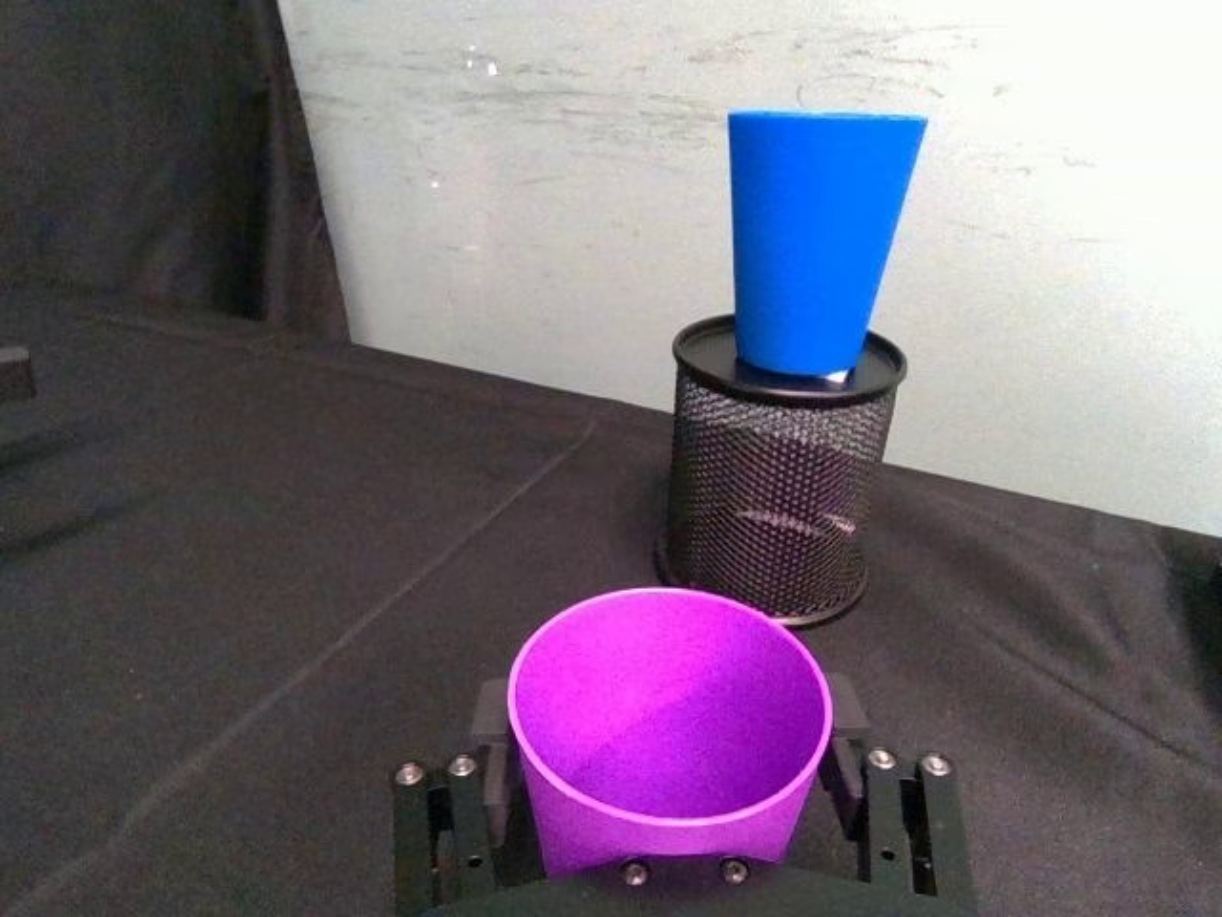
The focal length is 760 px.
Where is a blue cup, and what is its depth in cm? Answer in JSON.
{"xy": [816, 180], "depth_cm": 22.2}
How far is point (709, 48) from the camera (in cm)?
61.3
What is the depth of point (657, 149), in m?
0.670
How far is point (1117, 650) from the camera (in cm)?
27.2
